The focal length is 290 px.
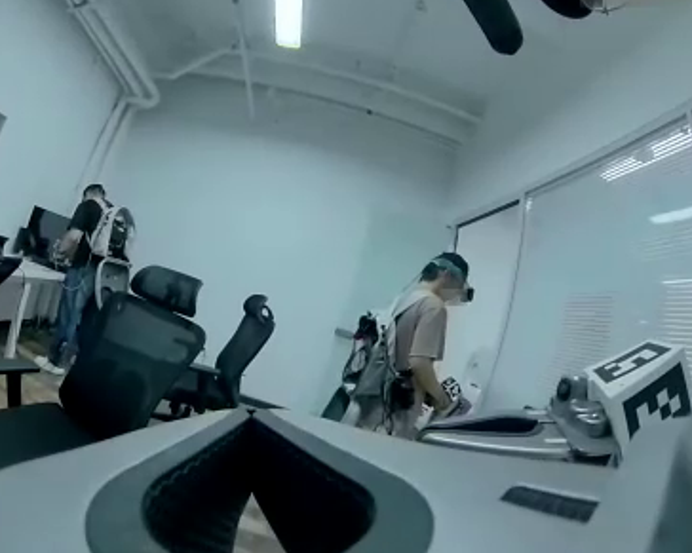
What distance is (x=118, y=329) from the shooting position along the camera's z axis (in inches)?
36.03

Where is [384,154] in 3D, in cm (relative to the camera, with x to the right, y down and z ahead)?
(46.8, -131.9, 310.7)

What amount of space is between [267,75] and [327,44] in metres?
0.728

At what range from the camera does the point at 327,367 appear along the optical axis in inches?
109.25

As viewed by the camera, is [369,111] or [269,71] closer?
[269,71]

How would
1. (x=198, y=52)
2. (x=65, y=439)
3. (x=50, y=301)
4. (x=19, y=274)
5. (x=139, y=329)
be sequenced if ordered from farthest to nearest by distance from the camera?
(x=198, y=52) → (x=50, y=301) → (x=19, y=274) → (x=139, y=329) → (x=65, y=439)

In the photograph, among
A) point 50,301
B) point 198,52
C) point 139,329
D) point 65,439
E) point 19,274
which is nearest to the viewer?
point 65,439

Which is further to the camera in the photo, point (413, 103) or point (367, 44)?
point (413, 103)

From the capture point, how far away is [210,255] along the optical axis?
2.582 metres

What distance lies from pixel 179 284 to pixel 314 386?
2.012m

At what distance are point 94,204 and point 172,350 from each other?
153.0 cm

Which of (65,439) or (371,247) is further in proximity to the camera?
(371,247)

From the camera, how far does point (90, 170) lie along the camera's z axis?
2028 mm

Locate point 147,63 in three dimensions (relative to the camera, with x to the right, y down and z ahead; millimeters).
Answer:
(-1986, -2387, 2168)

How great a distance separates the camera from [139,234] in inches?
94.58

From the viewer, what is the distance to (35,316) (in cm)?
175.8

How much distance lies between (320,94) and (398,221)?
1.573 meters

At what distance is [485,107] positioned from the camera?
2.835 meters

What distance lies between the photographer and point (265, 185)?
2.768 metres

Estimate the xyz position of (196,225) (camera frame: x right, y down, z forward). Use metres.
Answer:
(-1.462, -0.524, 2.566)

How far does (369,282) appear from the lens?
292.6 cm

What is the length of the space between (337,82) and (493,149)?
5.598ft

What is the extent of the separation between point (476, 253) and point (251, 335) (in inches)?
79.42
